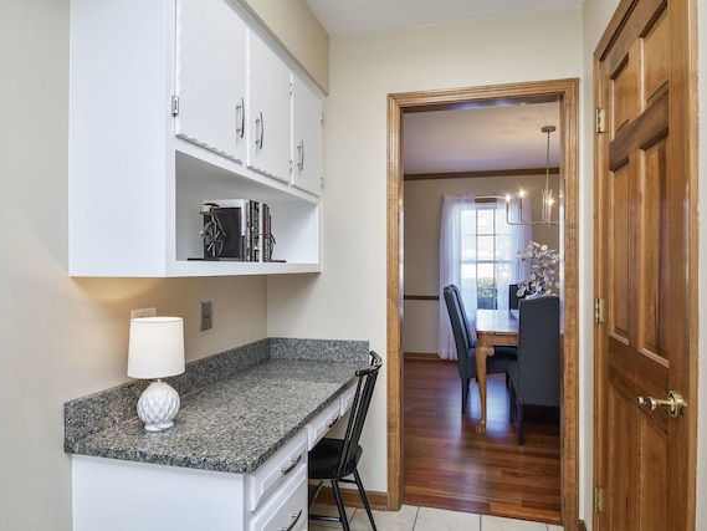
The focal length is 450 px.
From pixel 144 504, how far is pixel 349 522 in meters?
1.30

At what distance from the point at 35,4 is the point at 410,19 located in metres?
1.69

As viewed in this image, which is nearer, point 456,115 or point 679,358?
point 679,358

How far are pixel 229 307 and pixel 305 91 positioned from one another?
3.68 ft

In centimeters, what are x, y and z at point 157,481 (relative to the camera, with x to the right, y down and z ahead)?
(-54, 59, 125)

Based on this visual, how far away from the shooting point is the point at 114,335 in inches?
58.4

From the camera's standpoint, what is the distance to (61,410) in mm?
1284

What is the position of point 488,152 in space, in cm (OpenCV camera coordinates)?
(150, -125, 493)

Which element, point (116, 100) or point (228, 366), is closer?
point (116, 100)

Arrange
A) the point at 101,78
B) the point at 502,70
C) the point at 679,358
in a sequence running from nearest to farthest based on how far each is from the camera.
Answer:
the point at 679,358, the point at 101,78, the point at 502,70

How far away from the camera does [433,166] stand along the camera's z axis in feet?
18.5

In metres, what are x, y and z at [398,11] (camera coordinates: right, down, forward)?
(0.23, -1.27, 2.25)

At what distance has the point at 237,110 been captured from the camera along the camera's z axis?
1.60m

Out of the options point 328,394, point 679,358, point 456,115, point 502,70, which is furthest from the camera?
point 456,115

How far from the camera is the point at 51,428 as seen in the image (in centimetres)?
125

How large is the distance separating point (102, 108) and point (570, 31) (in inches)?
83.3

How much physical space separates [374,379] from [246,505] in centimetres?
78

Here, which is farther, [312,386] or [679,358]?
[312,386]

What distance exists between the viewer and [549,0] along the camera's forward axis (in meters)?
2.12

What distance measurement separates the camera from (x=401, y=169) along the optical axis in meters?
2.47

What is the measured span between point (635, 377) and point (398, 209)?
4.42 feet

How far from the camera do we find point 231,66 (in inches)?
61.8

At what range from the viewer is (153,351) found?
138cm
